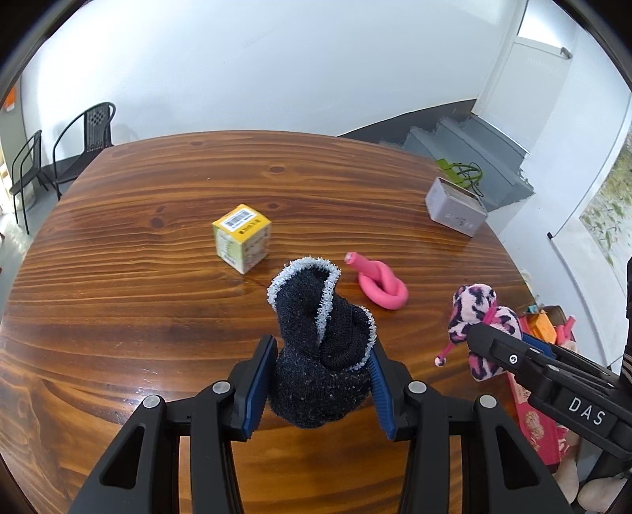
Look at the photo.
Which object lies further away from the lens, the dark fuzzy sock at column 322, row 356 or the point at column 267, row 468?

The point at column 267, row 468

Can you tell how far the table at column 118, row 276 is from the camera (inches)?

8.6 in

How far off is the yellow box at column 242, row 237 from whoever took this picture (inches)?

8.8 in

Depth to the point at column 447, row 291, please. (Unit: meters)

0.308 m

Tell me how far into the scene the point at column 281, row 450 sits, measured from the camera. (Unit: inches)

6.4 in

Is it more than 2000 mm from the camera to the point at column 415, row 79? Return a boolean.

False

